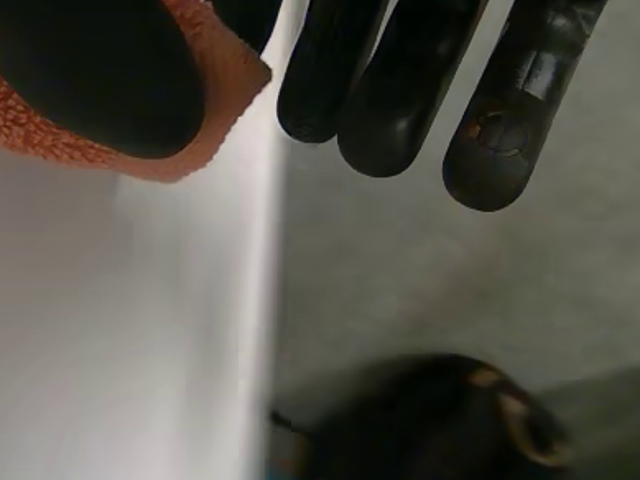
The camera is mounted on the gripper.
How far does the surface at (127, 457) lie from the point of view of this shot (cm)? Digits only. 17.9
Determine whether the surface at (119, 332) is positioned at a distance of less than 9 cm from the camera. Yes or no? No
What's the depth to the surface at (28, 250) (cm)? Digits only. 18.0
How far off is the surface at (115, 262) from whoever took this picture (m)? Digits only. 0.203
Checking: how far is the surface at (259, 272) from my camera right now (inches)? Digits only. 10.4
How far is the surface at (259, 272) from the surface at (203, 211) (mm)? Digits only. 35
